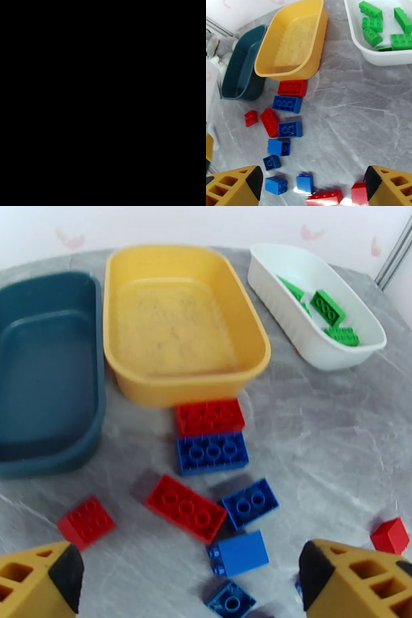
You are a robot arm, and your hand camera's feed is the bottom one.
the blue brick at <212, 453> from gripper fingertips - 18 centimetres
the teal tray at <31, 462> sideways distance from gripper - left: 12 centimetres
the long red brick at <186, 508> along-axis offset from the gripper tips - 12 centimetres
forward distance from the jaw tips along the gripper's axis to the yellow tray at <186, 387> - 18 centimetres
